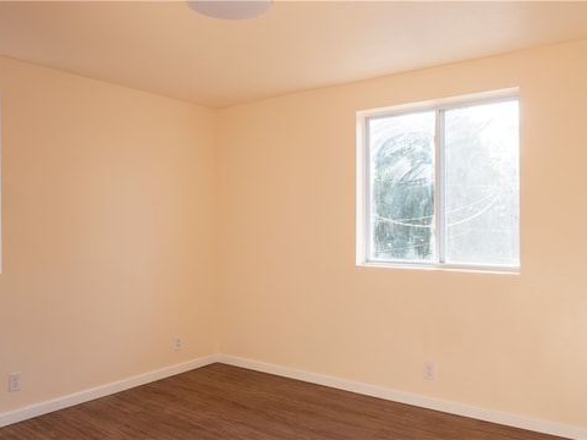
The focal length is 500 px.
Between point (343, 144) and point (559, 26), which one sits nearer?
point (559, 26)

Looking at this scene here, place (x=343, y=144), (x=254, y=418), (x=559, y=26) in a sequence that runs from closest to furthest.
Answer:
(x=559, y=26) → (x=254, y=418) → (x=343, y=144)

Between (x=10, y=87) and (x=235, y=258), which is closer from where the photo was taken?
(x=10, y=87)

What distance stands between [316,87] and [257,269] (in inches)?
72.5

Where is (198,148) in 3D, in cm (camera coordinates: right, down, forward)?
(-97, -73, 512)

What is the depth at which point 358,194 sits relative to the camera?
435cm

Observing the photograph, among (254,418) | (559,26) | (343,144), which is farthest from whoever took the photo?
(343,144)

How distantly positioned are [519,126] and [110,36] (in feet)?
9.28

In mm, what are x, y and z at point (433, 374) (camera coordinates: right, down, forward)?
(1085, 1200, 3901)

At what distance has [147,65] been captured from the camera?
376 cm

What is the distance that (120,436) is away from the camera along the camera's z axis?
133 inches

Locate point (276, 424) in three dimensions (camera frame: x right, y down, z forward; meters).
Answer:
(-0.12, 1.47, 3.60)

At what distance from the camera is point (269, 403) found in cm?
401

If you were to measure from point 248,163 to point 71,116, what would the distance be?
1720mm

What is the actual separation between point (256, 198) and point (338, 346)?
1638 mm

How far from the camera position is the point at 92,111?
414 centimetres

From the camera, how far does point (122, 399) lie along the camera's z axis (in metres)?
4.10

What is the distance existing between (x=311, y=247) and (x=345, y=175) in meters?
0.74

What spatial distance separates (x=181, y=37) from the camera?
318cm

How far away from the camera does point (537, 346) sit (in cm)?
347

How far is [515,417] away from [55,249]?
11.9 feet

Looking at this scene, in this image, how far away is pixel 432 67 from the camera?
12.8 feet

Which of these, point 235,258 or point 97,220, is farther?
point 235,258
